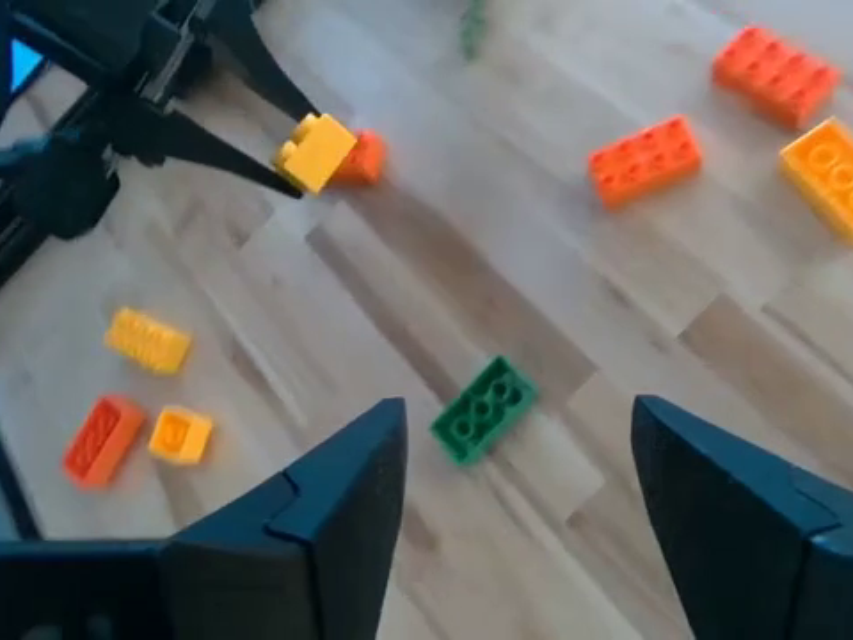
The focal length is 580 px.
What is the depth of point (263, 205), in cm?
46.1
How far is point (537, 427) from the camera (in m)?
0.354
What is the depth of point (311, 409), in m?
0.404
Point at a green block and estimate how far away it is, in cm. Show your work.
Position in the image: (482, 409)
Edge pixels: (446, 449), (522, 373)
Size in pixels = sqrt((522 - 446)^2 + (449 - 373)^2) = 107 px
Real size ≈ 6.5 cm
Depth = focal length * real size / size in pixels = 580 * 6.5 / 107 = 35.2 cm
